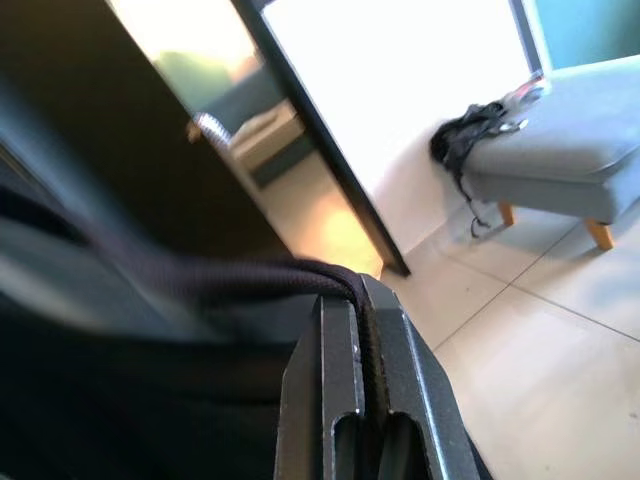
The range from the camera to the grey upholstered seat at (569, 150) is 91.0 cm.
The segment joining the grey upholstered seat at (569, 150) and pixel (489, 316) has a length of 45.2 cm.
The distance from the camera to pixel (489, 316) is 106.9 cm.
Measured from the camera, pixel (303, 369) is 7.1 cm away.
